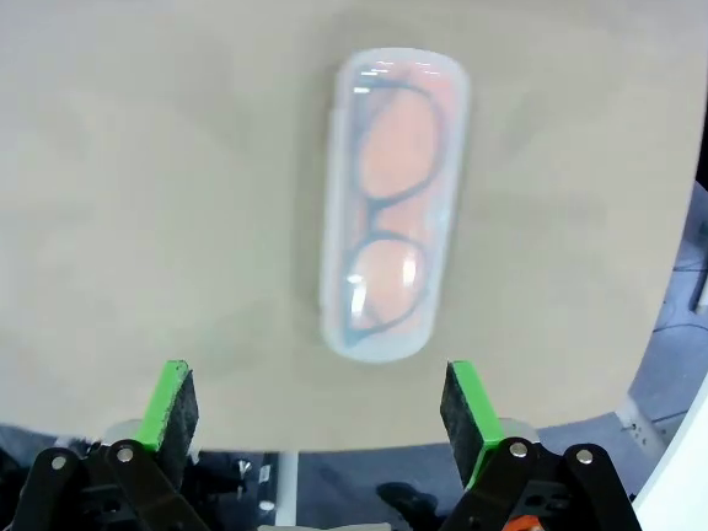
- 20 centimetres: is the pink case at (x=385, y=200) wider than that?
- no
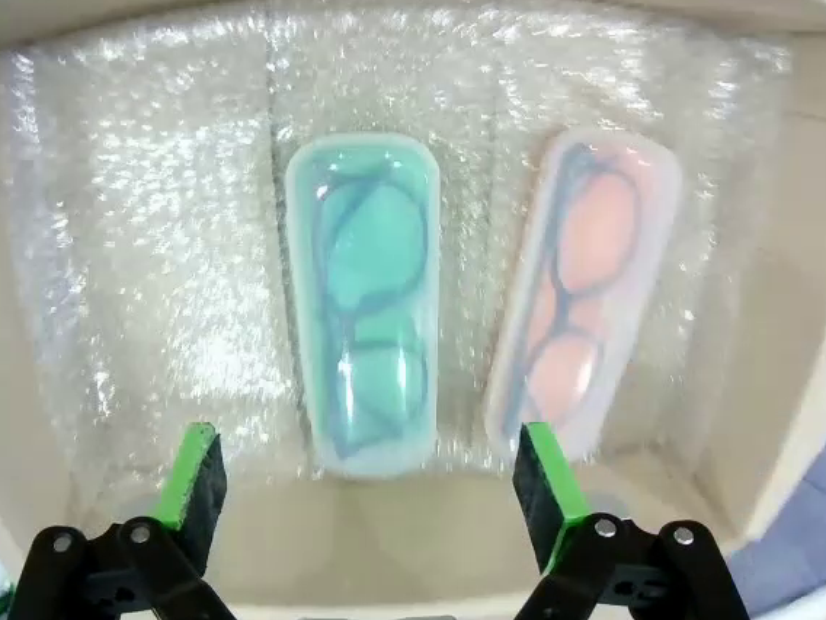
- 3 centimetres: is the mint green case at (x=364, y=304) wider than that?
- yes
